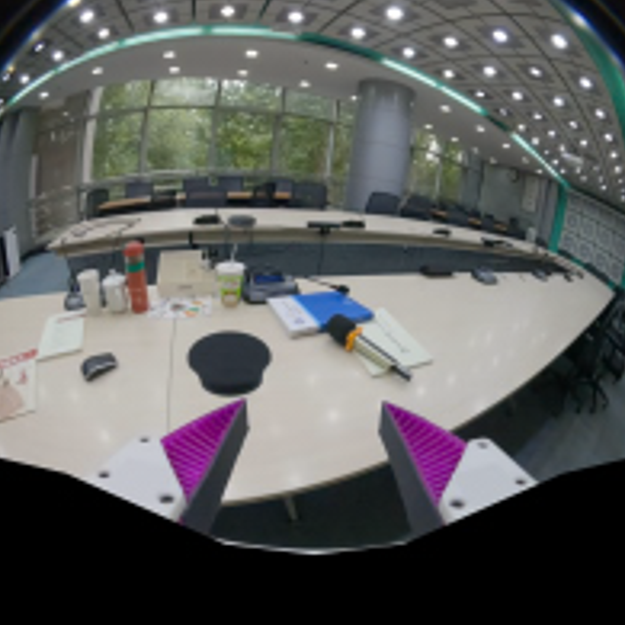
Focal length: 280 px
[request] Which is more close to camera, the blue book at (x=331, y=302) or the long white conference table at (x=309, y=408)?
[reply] The long white conference table is closest.
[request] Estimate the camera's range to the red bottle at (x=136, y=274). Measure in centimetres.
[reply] The camera is 72.8 centimetres from the red bottle at (x=136, y=274).
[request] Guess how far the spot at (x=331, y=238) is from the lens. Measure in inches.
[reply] Maybe 87.8 inches.
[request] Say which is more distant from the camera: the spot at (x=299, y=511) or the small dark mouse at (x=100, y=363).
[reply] The spot at (x=299, y=511), it's more distant.
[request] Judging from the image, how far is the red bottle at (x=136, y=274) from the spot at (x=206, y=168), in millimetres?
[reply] Estimated: 5062 millimetres.
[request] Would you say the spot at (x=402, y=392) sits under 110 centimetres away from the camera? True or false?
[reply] true
